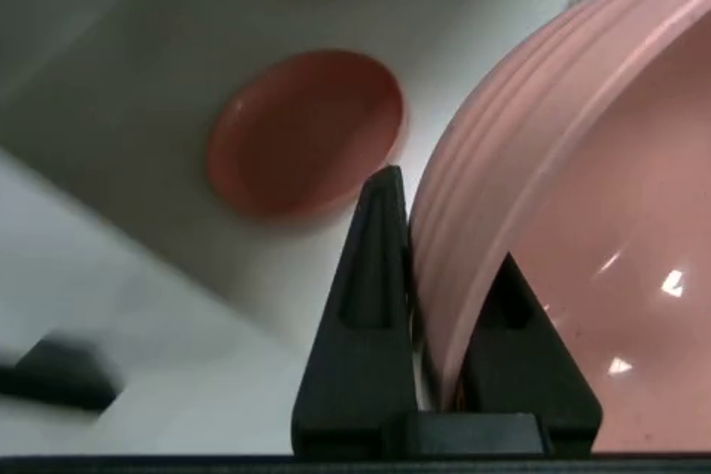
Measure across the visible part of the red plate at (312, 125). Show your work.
Physical span ≈ 16.6 cm
Endpoints: (236, 210), (372, 59)
Span in pixels = √((372 − 236)² + (210 − 59)²) = 203 px
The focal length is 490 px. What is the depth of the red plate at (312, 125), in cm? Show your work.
Distance from the camera = focal length × physical span ÷ span in pixels = 490 × 16.6 ÷ 203 = 40.1 cm
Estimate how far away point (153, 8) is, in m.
0.55
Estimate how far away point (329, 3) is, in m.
0.49
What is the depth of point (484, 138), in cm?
8.4
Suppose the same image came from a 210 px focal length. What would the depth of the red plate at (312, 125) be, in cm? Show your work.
Distance from the camera = focal length × physical span ÷ span in pixels = 210 × 16.6 ÷ 203 = 17.2 cm
